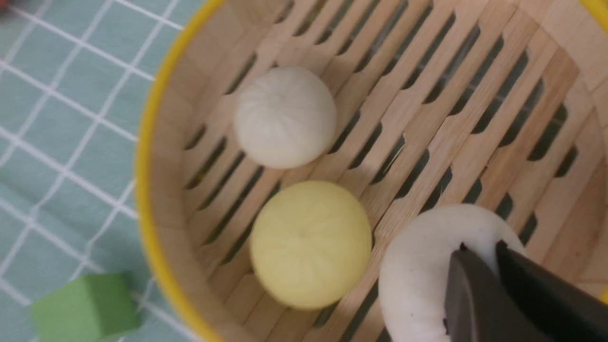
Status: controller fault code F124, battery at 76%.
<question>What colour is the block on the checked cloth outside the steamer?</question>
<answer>Green.</answer>
<question>What's the depth to the spot at 380,176? No need to be exact. Use a full sentence.</question>
<answer>The spot at 380,176 sits 241 mm from the camera.</answer>
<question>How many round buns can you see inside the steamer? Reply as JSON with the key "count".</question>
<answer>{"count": 3}</answer>
<question>Estimate the distance from the camera to the spot at 414,204. No need to be exact. Use a full sentence.</question>
<answer>The camera sees the spot at 414,204 at a depth of 229 mm.</answer>
<question>Find the depth of the spot at 468,227. No need to be exact. Use a full sentence.</question>
<answer>The spot at 468,227 appears at a camera distance of 123 mm.</answer>
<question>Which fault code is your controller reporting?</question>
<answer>F124.</answer>
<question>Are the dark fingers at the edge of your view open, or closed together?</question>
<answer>They look closed, or nearly so, with the dark fingers close together.</answer>
<question>How far off is the yellow bun at 311,245 from whoever took this picture? No need to be exact. Use a full sentence.</question>
<answer>The distance between the camera and the yellow bun at 311,245 comes out to 204 mm.</answer>
